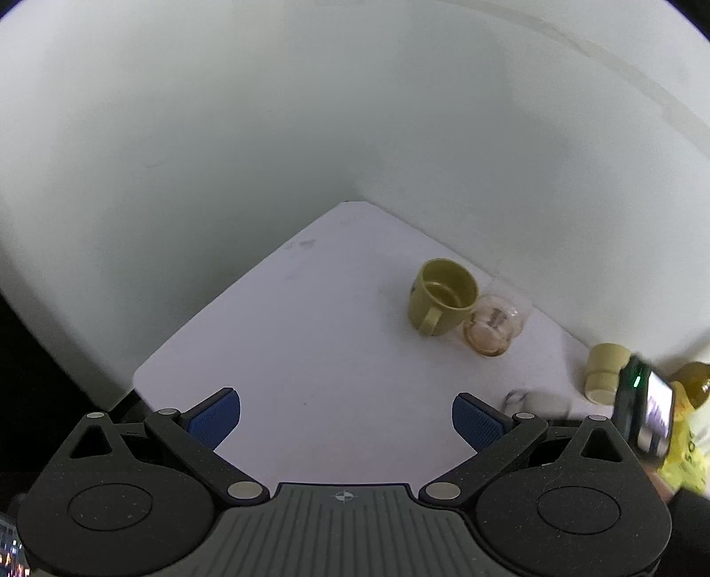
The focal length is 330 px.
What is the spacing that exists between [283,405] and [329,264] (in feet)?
0.720

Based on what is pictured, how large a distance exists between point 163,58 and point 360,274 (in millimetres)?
551

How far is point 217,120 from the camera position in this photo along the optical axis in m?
0.557

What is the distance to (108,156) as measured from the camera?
1.533 ft

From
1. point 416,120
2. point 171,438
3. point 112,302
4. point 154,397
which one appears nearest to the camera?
point 171,438

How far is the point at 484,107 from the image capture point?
35.5cm

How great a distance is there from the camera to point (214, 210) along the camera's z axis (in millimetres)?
699

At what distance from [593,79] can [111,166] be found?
0.803 m

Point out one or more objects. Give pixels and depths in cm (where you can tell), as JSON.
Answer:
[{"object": "tipped pinkish glass cup", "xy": [493, 331]}, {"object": "dark yellow bottle", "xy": [696, 384]}, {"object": "olive mug", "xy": [442, 295]}, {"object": "cream cup", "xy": [605, 371], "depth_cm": 37.0}]

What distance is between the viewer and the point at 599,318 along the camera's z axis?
0.442 meters

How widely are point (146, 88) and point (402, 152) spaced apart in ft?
1.619

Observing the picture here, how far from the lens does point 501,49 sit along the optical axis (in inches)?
11.34

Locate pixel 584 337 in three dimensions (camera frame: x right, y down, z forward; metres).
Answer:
(0.408, 0.055, 0.479)

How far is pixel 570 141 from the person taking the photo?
0.315m

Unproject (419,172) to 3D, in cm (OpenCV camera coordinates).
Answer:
(10.4, -20.6, 47.7)

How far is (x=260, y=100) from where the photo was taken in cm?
53.4

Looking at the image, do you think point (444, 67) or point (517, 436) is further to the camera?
point (444, 67)

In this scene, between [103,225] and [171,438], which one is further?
[103,225]
